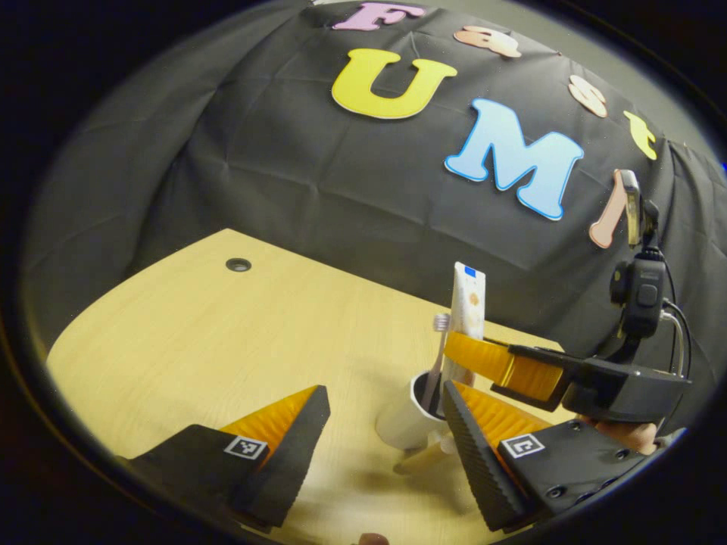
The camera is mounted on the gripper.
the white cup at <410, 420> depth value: 8.2 in.
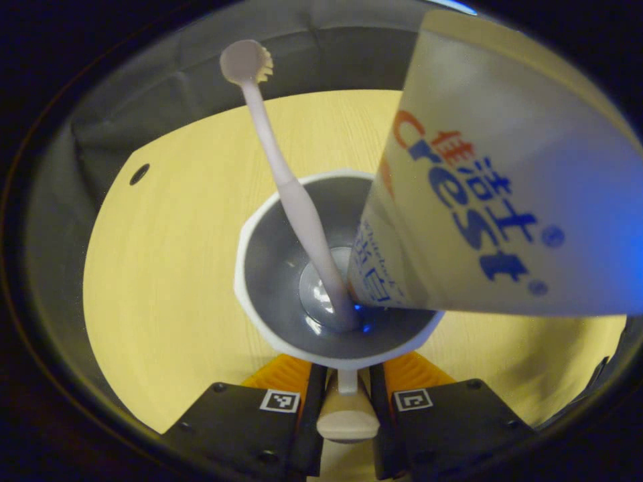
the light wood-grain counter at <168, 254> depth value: 7.9 in.
